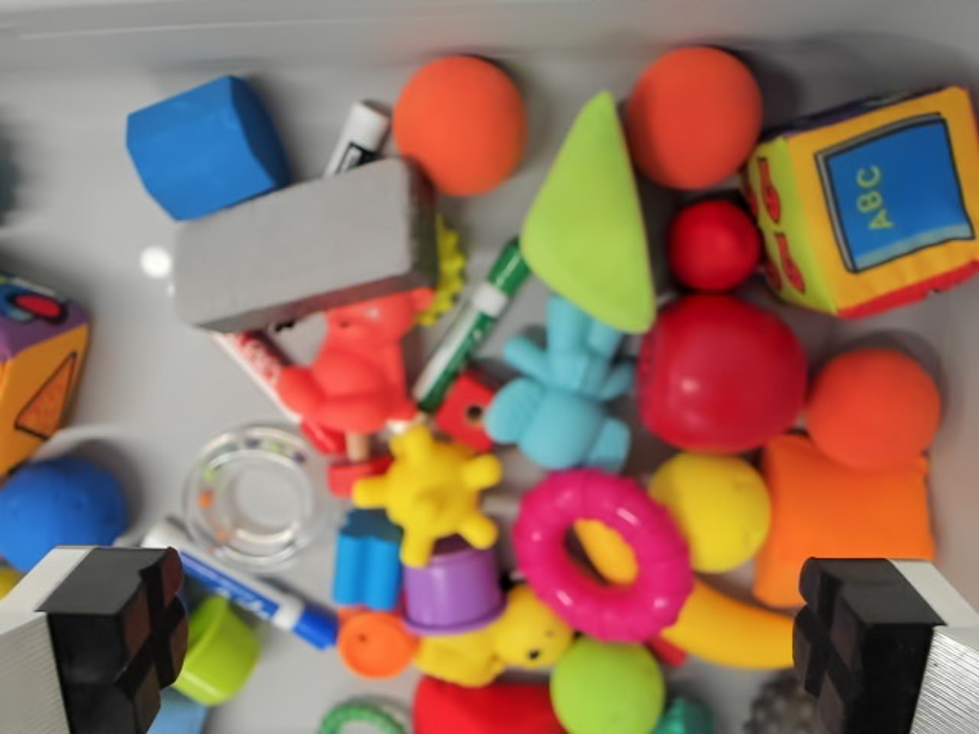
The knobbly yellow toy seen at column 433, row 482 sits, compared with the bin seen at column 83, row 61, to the right in the photo.
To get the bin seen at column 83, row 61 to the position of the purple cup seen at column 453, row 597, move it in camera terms 0.17 m to the right, 0.26 m down and 0.04 m forward.
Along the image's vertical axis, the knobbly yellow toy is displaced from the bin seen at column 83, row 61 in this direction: down.
